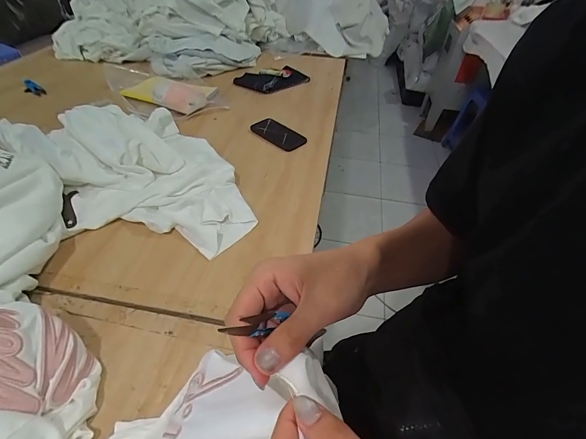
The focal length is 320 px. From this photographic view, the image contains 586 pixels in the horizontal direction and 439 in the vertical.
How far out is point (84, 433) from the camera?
35.5 centimetres

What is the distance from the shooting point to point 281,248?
587mm

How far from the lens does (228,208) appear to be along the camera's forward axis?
0.631 meters

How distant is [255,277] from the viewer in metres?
0.257

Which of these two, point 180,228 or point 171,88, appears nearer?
point 180,228

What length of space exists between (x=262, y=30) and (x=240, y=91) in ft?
1.431

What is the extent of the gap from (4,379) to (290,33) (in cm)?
147.1

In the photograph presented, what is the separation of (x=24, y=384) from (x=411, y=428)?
16.29 inches

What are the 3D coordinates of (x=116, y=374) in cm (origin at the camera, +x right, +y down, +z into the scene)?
(-23.0, 20.3, 41.8)

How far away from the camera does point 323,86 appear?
110.9 centimetres

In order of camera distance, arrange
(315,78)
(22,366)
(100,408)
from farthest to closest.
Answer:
(315,78) > (100,408) > (22,366)

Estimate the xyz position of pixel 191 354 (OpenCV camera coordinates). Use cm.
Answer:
(-13.9, 18.5, 43.8)

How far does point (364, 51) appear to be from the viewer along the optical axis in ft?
4.716

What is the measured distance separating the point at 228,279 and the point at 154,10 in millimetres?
1157

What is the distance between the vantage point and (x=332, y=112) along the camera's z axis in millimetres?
985

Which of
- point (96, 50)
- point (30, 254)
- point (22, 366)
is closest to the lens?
point (22, 366)

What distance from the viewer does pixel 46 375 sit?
0.357 metres

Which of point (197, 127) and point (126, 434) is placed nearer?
point (126, 434)

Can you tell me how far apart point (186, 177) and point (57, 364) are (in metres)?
0.403

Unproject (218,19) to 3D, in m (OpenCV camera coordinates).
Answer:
(-0.272, -0.732, 1.168)

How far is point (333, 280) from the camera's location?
0.254m

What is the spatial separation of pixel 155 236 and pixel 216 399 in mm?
364

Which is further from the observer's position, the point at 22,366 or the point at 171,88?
the point at 171,88
